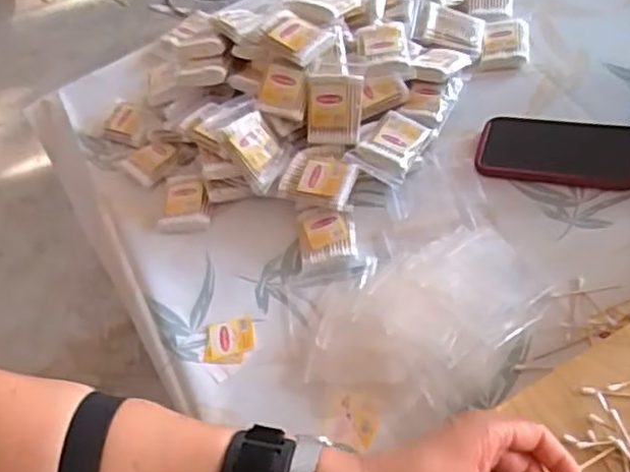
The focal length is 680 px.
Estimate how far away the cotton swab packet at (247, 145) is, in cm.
72.2
